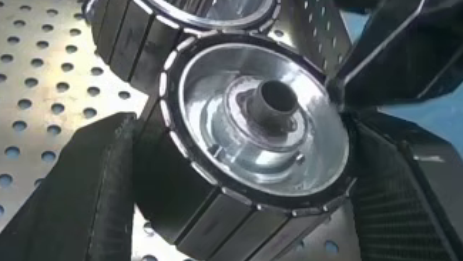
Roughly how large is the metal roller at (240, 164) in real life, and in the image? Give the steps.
Actual size ~ 4.4 cm
Edge pixels: (199, 258), (290, 51)
Size in pixels = sqrt((290 - 199)**2 + (258 - 51)**2) = 226 px
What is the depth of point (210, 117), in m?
0.097
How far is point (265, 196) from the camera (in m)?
0.087
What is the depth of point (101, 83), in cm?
28.0
